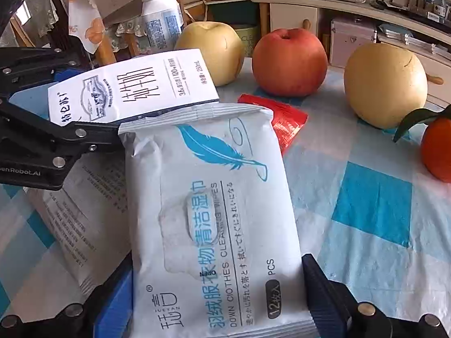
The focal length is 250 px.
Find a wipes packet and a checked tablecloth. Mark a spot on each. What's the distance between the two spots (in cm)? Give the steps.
Wipes packet: at (212, 222), depth ~ 10.7 cm
Checked tablecloth: at (406, 253), depth ~ 11.5 cm
Offset across the image ~ 11.8 cm
Depth offset = 11.5 - 10.7 = 0.8 cm
Distance = sqrt(offset across the image**2 + depth offset**2) = sqrt(11.8**2 + 0.8**2) = 11.8 cm
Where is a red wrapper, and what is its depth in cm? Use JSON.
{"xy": [287, 120], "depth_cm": 16.4}
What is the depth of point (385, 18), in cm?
70.3
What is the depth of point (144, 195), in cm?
11.3
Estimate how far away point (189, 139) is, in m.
0.124
